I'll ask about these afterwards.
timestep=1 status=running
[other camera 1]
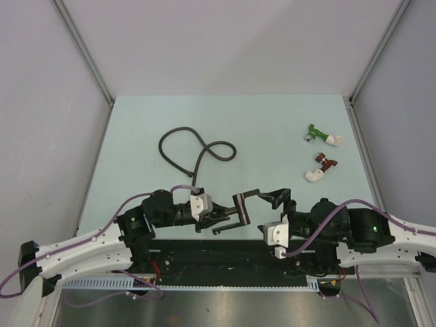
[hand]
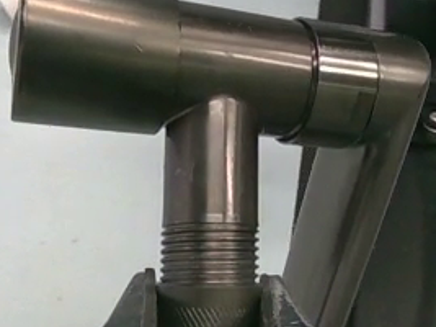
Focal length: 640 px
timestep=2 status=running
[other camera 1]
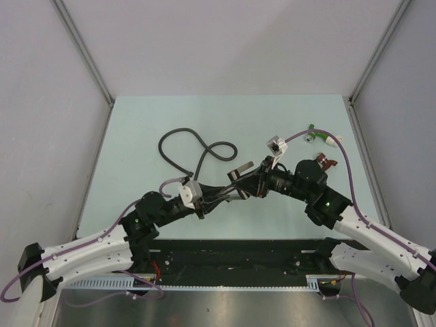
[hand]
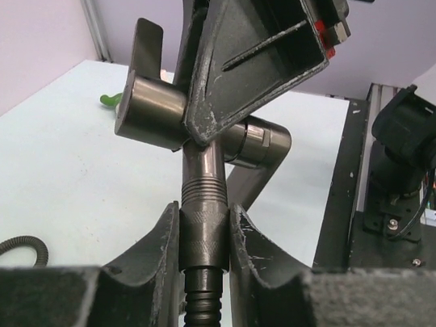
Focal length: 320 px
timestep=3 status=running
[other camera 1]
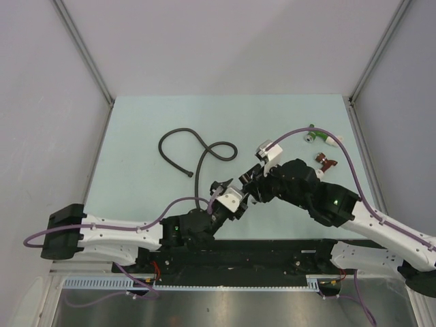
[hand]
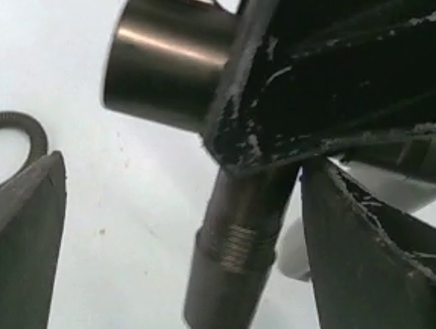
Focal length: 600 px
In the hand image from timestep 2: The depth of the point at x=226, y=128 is 5.7 in.
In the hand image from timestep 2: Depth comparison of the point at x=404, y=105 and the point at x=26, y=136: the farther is the point at x=26, y=136.
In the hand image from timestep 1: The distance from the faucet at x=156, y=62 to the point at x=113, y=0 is 0.5 in.
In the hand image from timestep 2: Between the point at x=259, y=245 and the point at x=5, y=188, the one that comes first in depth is the point at x=259, y=245.
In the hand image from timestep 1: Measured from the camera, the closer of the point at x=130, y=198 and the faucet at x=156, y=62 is the faucet at x=156, y=62.
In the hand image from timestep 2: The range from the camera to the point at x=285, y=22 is 6.1 in.
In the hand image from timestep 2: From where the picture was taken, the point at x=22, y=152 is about 23.4 in away.
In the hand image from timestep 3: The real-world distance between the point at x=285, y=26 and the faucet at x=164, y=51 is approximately 1.2 in.
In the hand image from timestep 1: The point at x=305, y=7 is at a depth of 20.7 in.
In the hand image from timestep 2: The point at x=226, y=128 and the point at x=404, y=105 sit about 13.5 in from each other.
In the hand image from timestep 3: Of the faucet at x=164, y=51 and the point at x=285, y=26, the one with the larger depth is the faucet at x=164, y=51.
